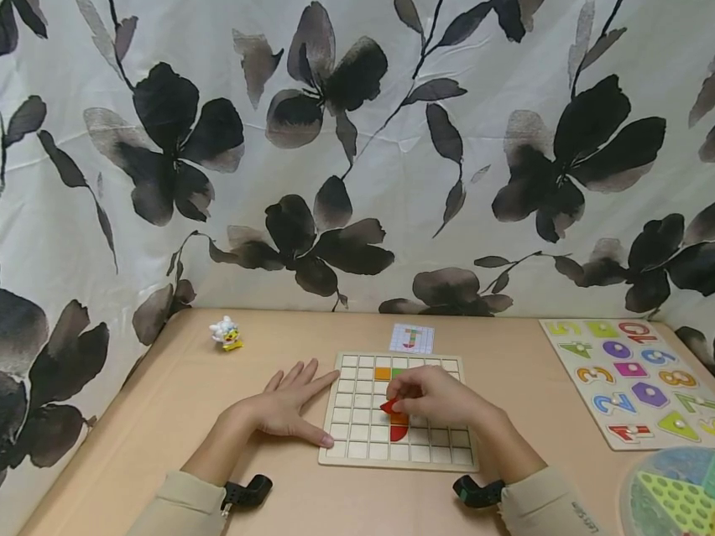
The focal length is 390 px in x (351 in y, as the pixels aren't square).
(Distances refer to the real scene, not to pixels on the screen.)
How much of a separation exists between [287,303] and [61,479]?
43.3 cm

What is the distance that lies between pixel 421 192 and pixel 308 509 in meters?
0.492

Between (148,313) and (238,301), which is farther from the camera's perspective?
(238,301)

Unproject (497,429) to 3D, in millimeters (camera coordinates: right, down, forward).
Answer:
(166, 212, 449)

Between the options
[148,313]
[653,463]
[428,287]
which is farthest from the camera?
[428,287]

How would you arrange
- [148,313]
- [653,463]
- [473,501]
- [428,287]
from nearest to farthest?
[473,501], [653,463], [148,313], [428,287]

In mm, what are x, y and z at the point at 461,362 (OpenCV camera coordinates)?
(184, 186, 678)

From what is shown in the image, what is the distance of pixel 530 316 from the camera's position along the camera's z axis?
78.1 centimetres

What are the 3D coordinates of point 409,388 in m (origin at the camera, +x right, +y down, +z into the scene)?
(0.075, 0.194, 0.558)

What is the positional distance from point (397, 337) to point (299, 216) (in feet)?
1.003

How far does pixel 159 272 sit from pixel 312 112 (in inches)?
14.53

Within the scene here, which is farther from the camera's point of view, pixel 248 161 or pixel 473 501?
pixel 248 161

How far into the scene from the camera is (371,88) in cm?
52.2

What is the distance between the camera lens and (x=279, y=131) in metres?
0.539

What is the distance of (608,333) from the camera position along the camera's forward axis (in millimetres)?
740

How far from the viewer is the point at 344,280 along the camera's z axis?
73.2cm

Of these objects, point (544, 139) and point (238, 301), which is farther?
point (238, 301)

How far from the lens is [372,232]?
64.3cm

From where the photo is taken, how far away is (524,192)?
22.96 inches

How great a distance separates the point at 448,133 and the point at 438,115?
30 mm

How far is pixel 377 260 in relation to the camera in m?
0.688

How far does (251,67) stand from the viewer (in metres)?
0.535

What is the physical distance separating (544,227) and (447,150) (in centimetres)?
22.4
